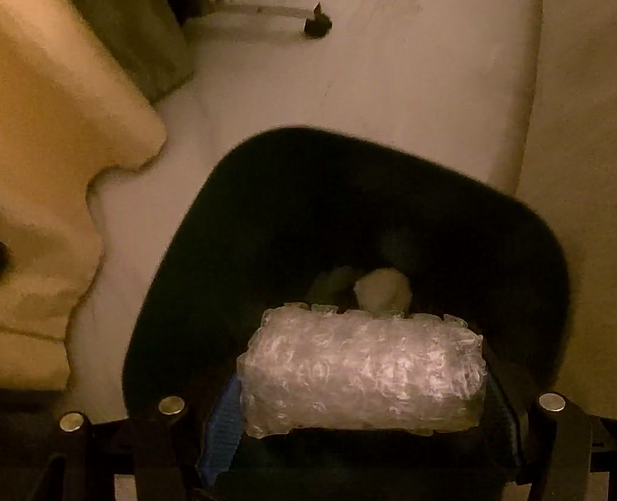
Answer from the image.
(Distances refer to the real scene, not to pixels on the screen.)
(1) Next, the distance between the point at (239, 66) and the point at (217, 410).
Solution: Around 25.4 in, point to point.
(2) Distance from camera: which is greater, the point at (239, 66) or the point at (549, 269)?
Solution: The point at (239, 66) is the farther one.
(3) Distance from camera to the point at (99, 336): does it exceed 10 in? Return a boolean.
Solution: True
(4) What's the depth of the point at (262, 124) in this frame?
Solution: It's roughly 21.9 in from the lens.
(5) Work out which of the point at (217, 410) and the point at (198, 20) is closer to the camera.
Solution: I'd say the point at (217, 410).
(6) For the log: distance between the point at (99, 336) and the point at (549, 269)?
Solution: Approximately 23.9 in.
